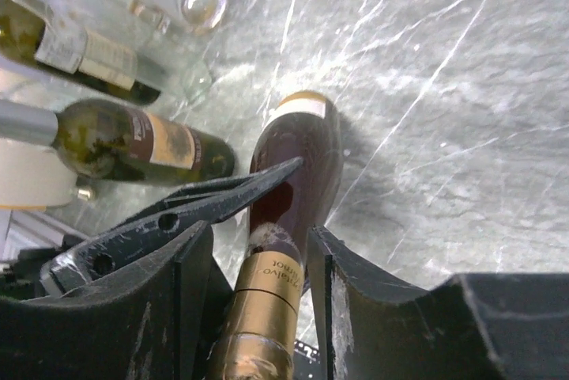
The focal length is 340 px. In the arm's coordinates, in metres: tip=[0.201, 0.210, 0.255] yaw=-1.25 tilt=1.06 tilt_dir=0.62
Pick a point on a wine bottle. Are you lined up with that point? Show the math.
Wine bottle: pixel (118, 144)
Going straight down, the gripper lands at: (375, 229)
Offset right in the picture ≈ -0.179 m
Offset up in the picture ≈ 0.074 m
Picture right, in the arm's axes = (cos(yaw), sin(yaw)) = (cos(-1.25), sin(-1.25)) = (0.315, -0.949)
Picture up, in the arm's axes = (-sin(yaw), cos(yaw)) = (0.949, 0.315)
Move = offset right × picture right + offset up × picture up = -0.179 × (0.315, -0.949) + 0.074 × (0.949, 0.315) = (0.014, 0.193) m
Goal = tip + move = (0.201, 0.210) + (0.014, 0.193) = (0.215, 0.403) m
Length of the move = √(0.014² + 0.193²) = 0.194 m
Lined up (within 0.02 m)? 0.194 ≥ 0.02, so no
